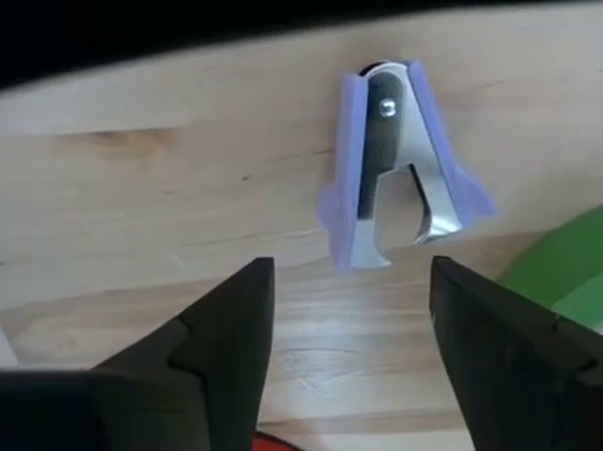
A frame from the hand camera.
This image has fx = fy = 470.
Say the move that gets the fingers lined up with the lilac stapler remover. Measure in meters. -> 0.010 m right / 0.029 m up
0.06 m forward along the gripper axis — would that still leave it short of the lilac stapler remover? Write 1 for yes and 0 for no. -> 0
